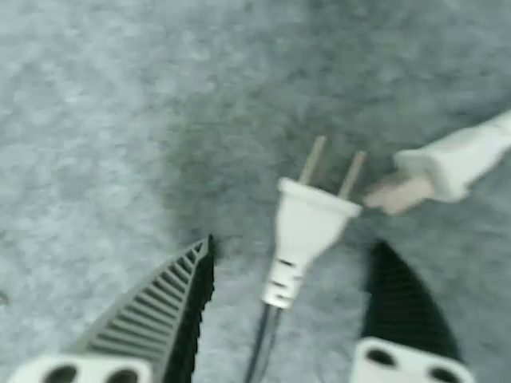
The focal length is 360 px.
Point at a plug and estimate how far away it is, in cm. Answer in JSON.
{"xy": [439, 171], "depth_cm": 9.5}
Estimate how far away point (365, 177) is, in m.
0.109
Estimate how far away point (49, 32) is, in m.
0.101
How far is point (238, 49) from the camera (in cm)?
10.0
